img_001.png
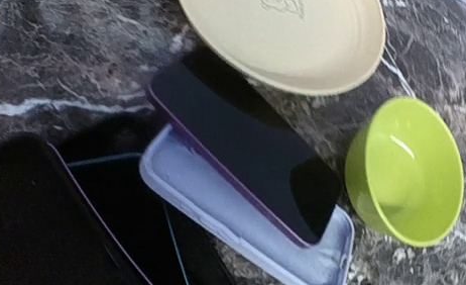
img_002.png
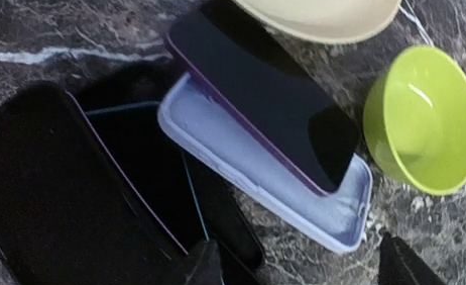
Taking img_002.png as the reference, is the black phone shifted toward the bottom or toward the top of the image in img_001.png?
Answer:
toward the bottom
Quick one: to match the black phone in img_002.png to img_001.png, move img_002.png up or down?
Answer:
down
